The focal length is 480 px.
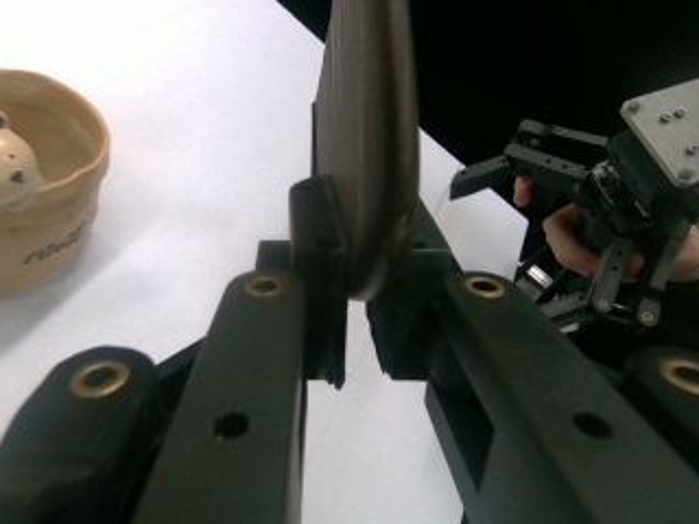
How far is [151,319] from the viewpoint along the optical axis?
0.260 metres

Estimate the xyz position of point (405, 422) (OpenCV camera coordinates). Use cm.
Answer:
(3.7, 10.9, 32.4)

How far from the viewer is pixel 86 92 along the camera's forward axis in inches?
12.40

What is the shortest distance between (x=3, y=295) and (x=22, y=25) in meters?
0.213

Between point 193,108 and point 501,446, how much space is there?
0.365m

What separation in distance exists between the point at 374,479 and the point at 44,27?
0.382m

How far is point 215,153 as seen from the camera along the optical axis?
1.159ft

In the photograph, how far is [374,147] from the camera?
0.071 metres

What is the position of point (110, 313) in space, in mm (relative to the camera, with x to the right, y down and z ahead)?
(-130, 28, 249)

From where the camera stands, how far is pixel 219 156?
1.166ft

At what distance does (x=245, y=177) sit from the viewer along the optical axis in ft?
1.176

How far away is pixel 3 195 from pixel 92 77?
0.686 ft

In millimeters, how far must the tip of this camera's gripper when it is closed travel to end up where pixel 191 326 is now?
192

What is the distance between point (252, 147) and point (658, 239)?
0.285 metres

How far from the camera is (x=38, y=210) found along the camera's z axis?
185 mm

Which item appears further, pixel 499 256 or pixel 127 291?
pixel 499 256

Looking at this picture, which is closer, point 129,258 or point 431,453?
point 129,258

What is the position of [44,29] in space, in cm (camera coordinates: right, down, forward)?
(-21.8, -16.7, 32.3)

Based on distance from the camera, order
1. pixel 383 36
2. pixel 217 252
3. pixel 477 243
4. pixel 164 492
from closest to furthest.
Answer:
pixel 164 492, pixel 383 36, pixel 217 252, pixel 477 243

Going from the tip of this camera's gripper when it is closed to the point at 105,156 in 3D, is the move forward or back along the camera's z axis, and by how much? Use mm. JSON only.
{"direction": "forward", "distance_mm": 100}

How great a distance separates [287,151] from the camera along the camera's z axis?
40.2 centimetres

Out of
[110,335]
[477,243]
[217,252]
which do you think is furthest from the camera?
[477,243]

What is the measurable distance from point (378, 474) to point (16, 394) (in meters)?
0.203

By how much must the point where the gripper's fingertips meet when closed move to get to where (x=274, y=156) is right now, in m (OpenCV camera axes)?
(-0.060, -0.083, 0.282)

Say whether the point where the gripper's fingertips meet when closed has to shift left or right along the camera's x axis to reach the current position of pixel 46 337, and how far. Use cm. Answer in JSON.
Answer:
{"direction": "left", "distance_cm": 14.8}

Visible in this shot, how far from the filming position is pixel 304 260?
3.44 inches

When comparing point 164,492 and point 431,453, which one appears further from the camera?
point 431,453
